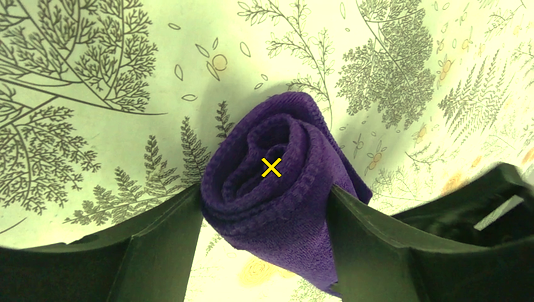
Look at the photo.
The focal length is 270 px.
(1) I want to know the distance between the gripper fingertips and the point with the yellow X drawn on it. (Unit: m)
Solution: 0.023 m.
